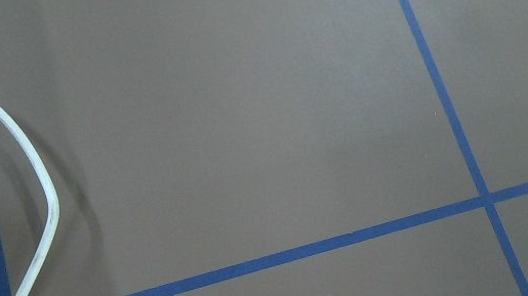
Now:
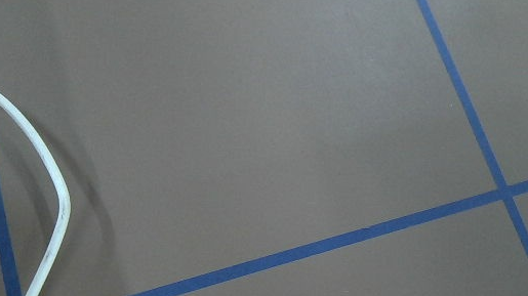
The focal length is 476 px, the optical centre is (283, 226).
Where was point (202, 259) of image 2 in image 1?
[188, 263]
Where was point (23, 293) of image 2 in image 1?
[12, 294]
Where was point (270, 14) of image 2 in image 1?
[258, 23]
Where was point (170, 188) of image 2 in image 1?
[158, 193]
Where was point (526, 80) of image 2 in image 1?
[509, 89]
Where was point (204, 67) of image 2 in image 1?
[193, 74]
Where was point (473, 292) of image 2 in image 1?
out of view
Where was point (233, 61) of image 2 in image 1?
[221, 69]
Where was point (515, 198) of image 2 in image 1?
[496, 205]
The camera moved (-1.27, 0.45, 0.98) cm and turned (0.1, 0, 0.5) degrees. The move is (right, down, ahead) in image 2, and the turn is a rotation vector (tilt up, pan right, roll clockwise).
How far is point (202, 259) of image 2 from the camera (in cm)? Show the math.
In image 1: (188, 263)
Lens distortion: small
Corrected for the turn = (188, 263) rotated by (-0.1, 0, -0.5) degrees = (188, 265)
Parallax in x = 188 - 202 = -14 px
Pixels from centre = 188 - 283 = -95 px
Depth = (focal length · move right - pixels from centre · move ahead) / parallax = (476 · (-1.27) - (-95) · 0.98) / (-14) = (-604.52 - (-93.1)) / (-14) = -511.42 / (-14) = 36.5 cm
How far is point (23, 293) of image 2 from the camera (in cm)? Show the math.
In image 1: (12, 294)
Lens distortion: small
Corrected for the turn = (12, 294) rotated by (-0.1, 0, -0.5) degrees = (13, 297)
Parallax in x = 13 - 23 = -10 px
Pixels from centre = 13 - 283 = -270 px
Depth = (focal length · move right - pixels from centre · move ahead) / parallax = (476 · (-1.27) - (-270) · 0.98) / (-10) = (-604.52 - (-264.6)) / (-10) = -339.92 / (-10) = 34.0 cm
